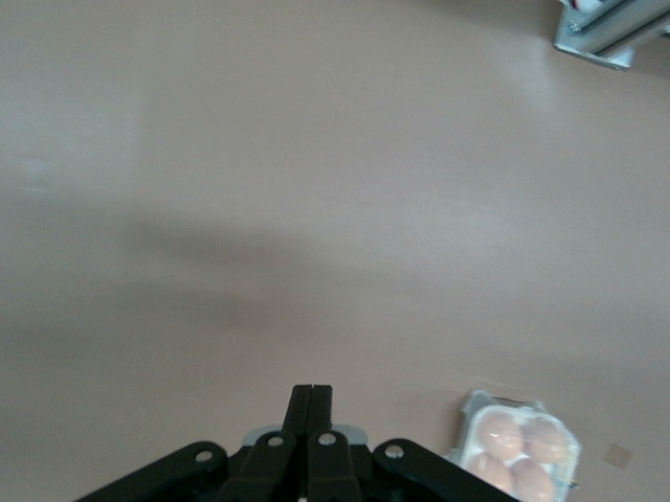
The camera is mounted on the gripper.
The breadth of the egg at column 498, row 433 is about 4.0 cm.
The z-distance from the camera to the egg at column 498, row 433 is 39.9 cm.
